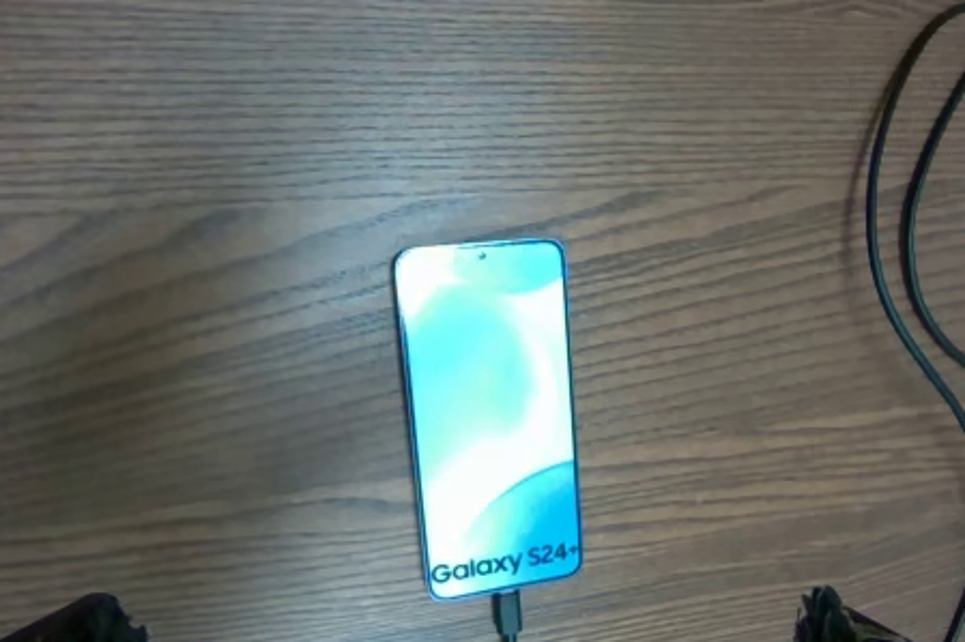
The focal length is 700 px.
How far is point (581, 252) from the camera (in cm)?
31.9
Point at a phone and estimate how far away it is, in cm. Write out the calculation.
Position in the image: (478, 290)
Edges: (477, 242), (502, 589)
Apparent size = √((502 - 477)² + (589 - 242)²) = 348 px
True size ≈ 15.8 cm
Distance from the camera = focal length · true size / apparent size = 700 · 15.8 / 348 = 31.8 cm
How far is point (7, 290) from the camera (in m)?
0.263
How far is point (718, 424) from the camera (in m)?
0.351
